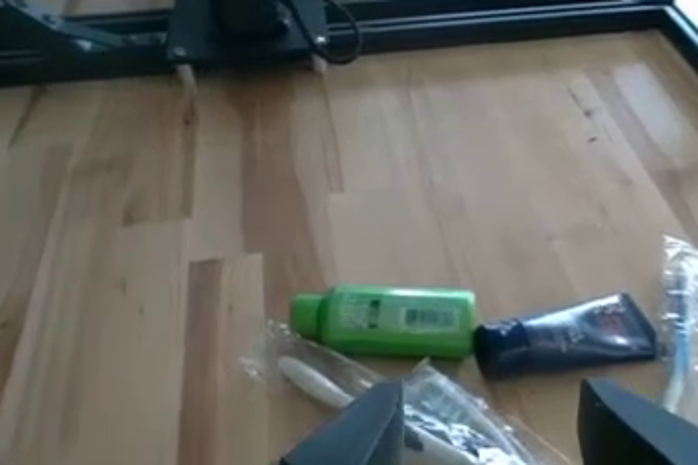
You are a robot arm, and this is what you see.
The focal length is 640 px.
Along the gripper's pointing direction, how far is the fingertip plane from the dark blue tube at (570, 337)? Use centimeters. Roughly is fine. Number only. 20
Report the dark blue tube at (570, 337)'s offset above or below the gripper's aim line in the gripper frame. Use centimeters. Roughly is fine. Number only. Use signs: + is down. 8
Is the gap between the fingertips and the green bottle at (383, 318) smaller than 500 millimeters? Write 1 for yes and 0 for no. 1
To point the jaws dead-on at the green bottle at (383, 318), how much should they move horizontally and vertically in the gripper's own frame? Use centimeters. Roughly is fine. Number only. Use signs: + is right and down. [-4, 7]
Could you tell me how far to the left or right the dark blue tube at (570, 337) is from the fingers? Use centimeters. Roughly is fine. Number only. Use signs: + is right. 6
